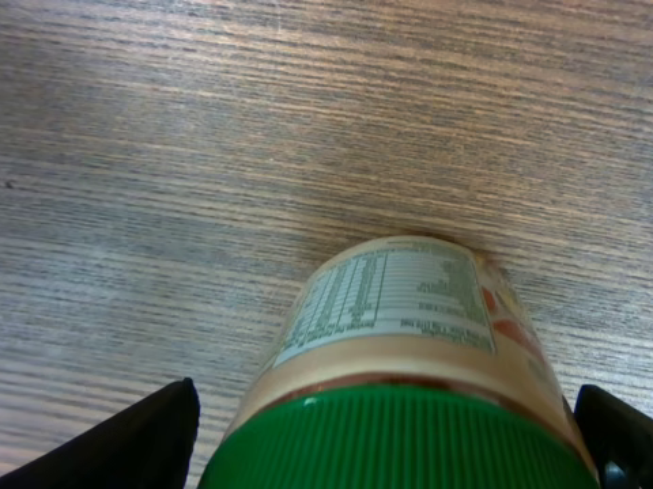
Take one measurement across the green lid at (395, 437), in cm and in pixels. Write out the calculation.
Real span ~ 4.9 cm
Opposite edges: (229, 437), (554, 437)
Apparent span = 554 - 229 = 325 px
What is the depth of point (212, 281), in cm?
12.8
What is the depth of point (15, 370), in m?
0.15
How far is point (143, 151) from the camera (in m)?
0.11
